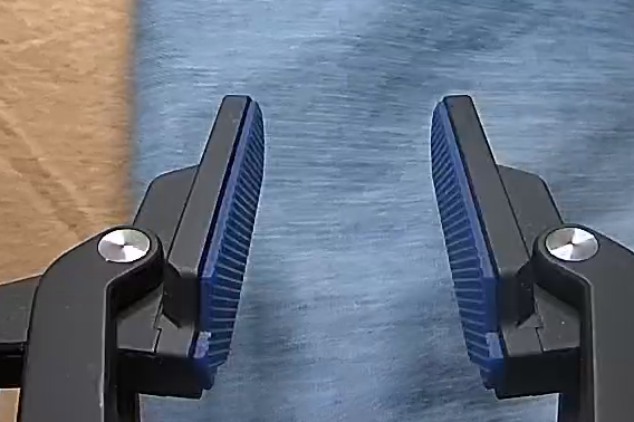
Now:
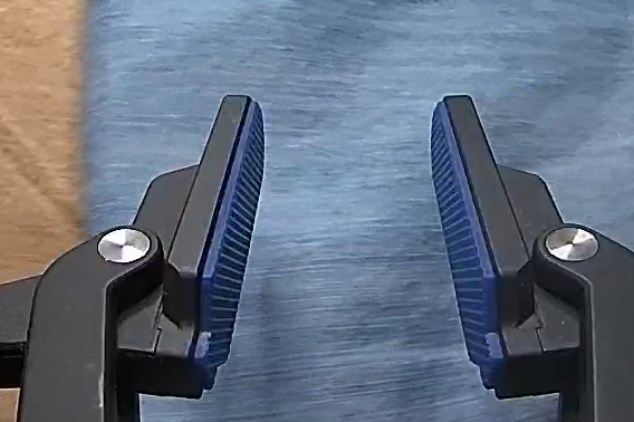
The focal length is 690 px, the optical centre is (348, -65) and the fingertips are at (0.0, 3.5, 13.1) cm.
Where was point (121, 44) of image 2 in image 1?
[175, 87]
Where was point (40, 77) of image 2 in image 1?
[80, 116]
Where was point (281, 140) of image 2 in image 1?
[341, 193]
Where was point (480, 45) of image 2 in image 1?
[538, 95]
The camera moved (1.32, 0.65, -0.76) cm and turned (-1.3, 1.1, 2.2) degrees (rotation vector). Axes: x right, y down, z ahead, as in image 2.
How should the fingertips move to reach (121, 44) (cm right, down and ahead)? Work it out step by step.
Match in image 1: (175, 87)
Lens distortion: too large to triangulate
Estimated depth ≈ 16.4 cm
Right of the camera ≈ -5.7 cm
Down from the camera ≈ 2.7 cm
Offset = (right, down, depth) - fingertips = (-5.7, 2.7, 16.4) - (0.0, 3.5, 13.1) = (-5.7, -0.8, 3.3) cm
Between the fingers? no
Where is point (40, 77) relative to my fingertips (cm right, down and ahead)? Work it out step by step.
Match in image 1: (80, 116)
Lens distortion: too large to triangulate
Estimated depth ≈ 16.1 cm
Right of the camera ≈ -7.8 cm
Down from the camera ≈ 3.6 cm
Offset = (right, down, depth) - fingertips = (-7.8, 3.6, 16.1) - (0.0, 3.5, 13.1) = (-7.8, 0.1, 3.0) cm
Between the fingers? no
